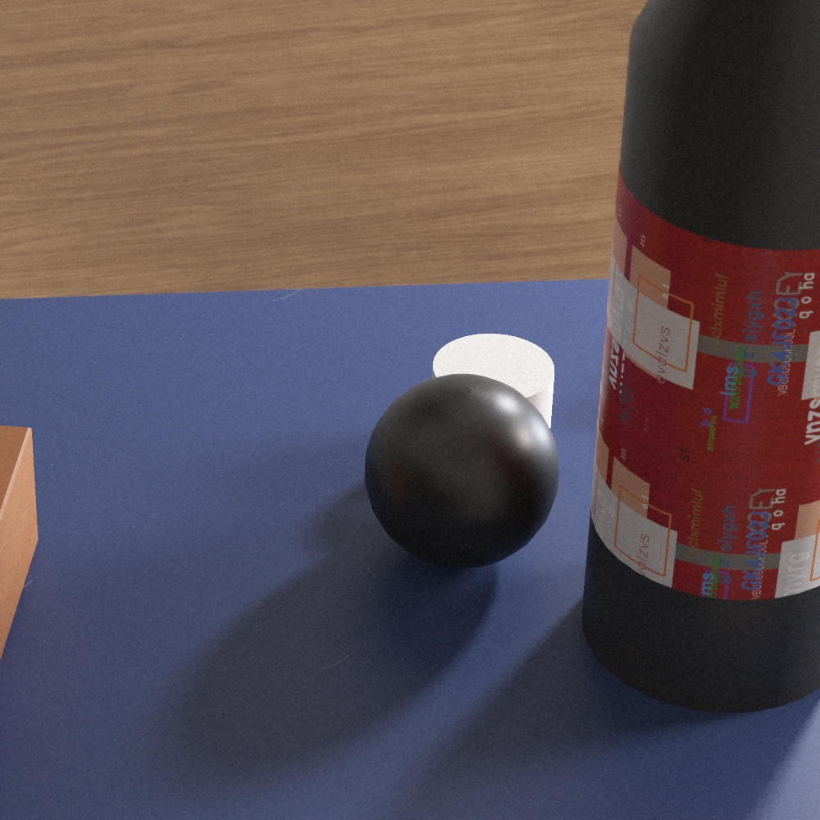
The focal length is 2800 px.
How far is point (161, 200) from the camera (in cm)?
375.2
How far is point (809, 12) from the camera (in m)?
0.663
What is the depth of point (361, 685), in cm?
77.9
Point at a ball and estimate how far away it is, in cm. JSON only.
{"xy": [462, 471], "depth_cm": 78.7}
